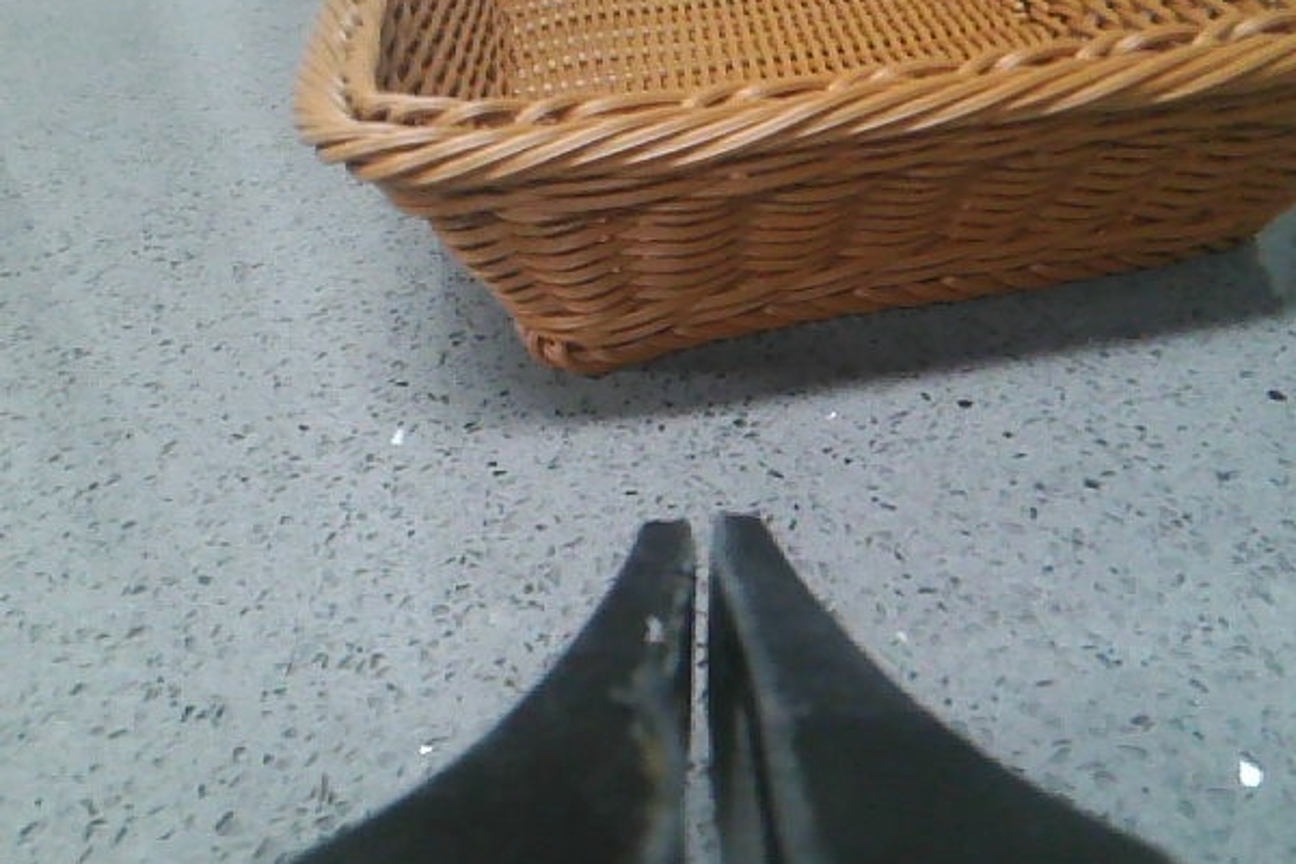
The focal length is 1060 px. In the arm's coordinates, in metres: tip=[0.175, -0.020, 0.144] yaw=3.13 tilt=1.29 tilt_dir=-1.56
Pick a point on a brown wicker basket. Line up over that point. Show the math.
Brown wicker basket: at (694, 104)
Spot straight below the gripper: (694, 844)
Error right in the image ≈ 0.001 m
Error up in the image ≈ 0.087 m
Image right, in the arm's axes = (cos(yaw), sin(yaw)) = (cos(3.13), sin(3.13)) = (-1.000, 0.012)
Image up, in the arm's axes = (-sin(yaw), cos(yaw)) = (-0.012, -1.000)
Move = error right * image right + error up * image up = 0.001 * (-1.000, 0.012) + 0.087 * (-0.012, -1.000) = (-0.002, -0.087) m
New position = tip + move = (0.175, -0.020) + (-0.002, -0.087) = (0.173, -0.107) m
Distance to move = sqrt((-0.002)^2 + (-0.087)^2) = 0.087 m
Lined up before moving (within 0.02 m)? 0.087 >= 0.02, so no
